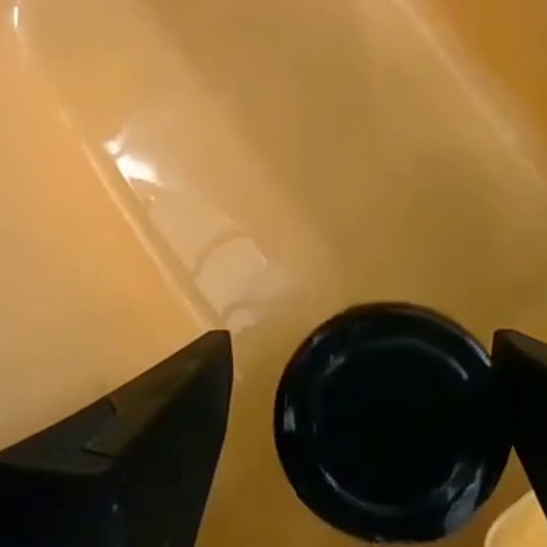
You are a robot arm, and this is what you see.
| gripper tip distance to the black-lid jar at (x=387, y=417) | 1.6cm. |
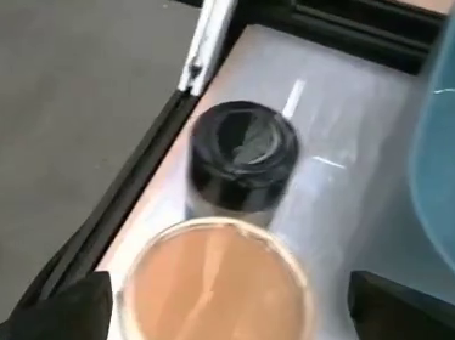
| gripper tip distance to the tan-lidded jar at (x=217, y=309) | 2.2cm. |
